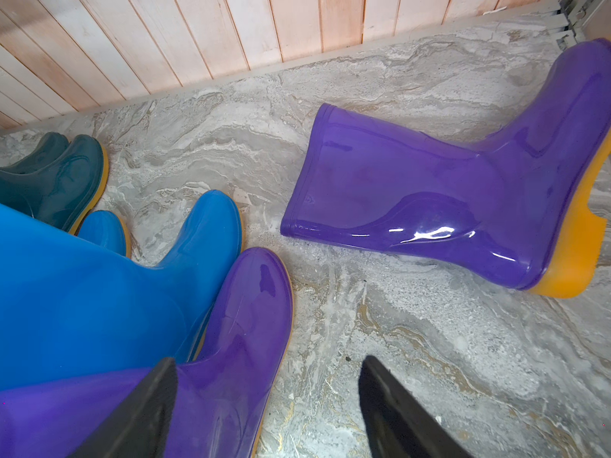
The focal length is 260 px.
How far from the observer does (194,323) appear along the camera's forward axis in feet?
0.885

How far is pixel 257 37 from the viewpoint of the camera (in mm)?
417

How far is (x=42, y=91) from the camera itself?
0.460 meters

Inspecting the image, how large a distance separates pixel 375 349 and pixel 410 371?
36mm

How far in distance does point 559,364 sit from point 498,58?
0.342 m

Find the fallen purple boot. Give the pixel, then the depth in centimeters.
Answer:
(454, 198), 27.2 centimeters

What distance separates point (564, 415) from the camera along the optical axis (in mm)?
263

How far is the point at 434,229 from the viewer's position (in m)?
0.274

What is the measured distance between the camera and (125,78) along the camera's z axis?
45.7 cm

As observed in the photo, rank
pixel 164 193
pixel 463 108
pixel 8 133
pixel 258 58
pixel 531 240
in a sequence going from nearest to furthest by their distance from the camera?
pixel 531 240 < pixel 463 108 < pixel 164 193 < pixel 258 58 < pixel 8 133

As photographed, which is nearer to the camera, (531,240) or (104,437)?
(104,437)

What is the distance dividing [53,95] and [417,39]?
703 millimetres

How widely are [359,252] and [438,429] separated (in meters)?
0.261

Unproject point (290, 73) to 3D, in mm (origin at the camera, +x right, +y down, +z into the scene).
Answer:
(-28, -240, 422)

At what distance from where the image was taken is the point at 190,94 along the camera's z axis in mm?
443

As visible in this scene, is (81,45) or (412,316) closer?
(412,316)

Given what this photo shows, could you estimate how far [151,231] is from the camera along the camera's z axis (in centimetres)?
37.1

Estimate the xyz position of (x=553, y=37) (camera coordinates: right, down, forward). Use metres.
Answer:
(0.314, -0.229, 0.377)
